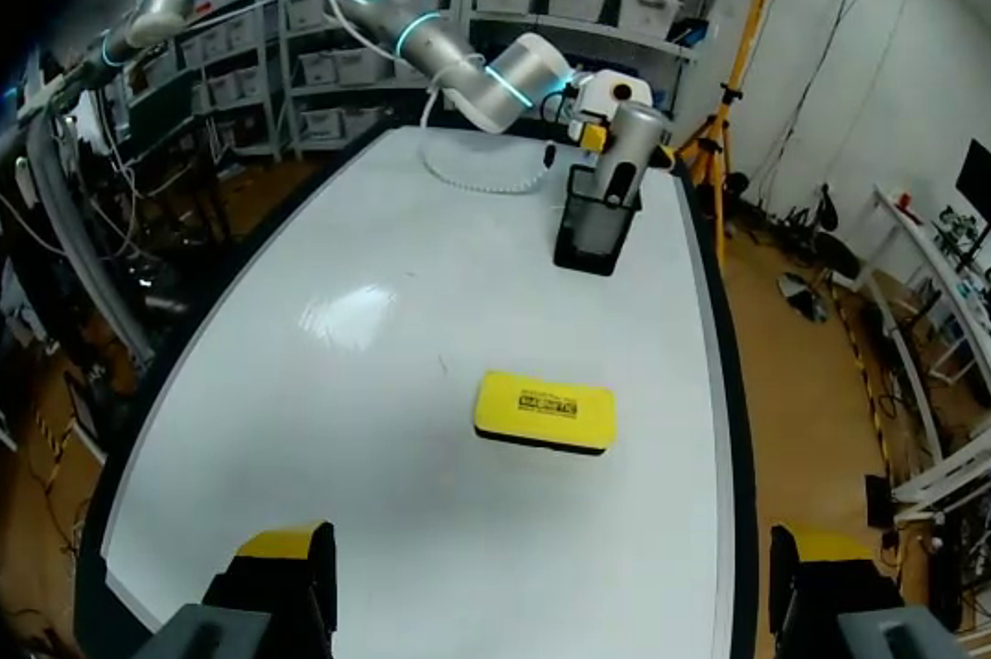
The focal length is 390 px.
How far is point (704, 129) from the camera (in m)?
1.808
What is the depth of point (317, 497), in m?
0.248
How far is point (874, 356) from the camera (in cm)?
171.8
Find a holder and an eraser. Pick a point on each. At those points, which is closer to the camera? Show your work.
Holder: pixel (597, 225), depth ~ 38.8 cm
Eraser: pixel (544, 415), depth ~ 29.7 cm
Compare the depths: 29.7 < 38.8
Closer to the camera: eraser
